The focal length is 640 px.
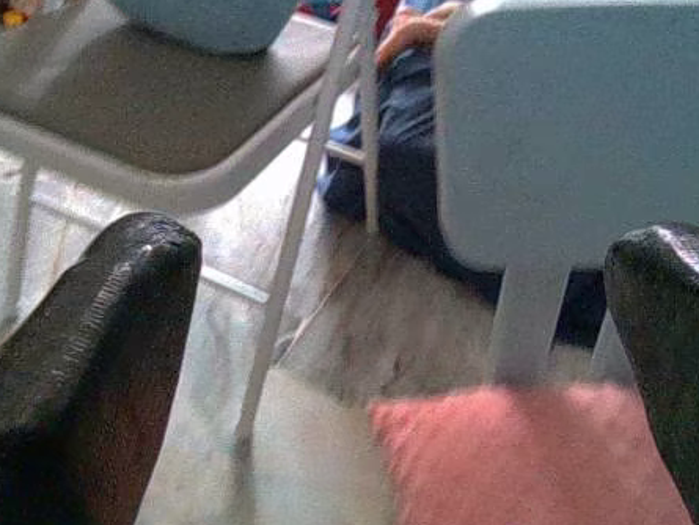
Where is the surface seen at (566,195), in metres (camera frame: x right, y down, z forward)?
(0.142, -0.044, 0.418)

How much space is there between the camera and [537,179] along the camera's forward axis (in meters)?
0.410

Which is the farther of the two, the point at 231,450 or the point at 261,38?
the point at 231,450

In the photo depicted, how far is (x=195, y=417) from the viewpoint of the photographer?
0.874m

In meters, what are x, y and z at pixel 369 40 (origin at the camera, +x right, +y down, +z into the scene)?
(0.024, -0.261, 0.739)

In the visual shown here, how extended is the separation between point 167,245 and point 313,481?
30.91 inches

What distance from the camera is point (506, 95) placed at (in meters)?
0.375

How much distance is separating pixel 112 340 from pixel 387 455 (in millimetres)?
459

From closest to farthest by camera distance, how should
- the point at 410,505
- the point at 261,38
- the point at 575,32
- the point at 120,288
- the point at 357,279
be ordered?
the point at 120,288
the point at 575,32
the point at 410,505
the point at 261,38
the point at 357,279

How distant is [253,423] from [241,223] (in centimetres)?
37.1

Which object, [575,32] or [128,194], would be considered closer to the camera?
[575,32]

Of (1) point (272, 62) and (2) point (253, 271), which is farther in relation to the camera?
(2) point (253, 271)

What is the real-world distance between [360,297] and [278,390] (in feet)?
0.640

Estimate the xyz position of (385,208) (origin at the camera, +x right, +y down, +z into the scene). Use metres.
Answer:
(0.057, -0.085, 0.998)

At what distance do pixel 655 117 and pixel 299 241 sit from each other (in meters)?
0.446

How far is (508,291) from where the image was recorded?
1.587ft

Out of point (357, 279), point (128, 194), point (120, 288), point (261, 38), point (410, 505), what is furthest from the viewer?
point (357, 279)

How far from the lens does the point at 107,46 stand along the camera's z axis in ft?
2.391

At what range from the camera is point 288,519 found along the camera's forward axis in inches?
31.26

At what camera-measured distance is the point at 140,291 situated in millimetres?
77

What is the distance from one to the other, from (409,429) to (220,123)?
1.136 ft

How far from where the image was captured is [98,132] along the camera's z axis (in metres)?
0.614

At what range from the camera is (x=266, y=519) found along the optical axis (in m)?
0.793
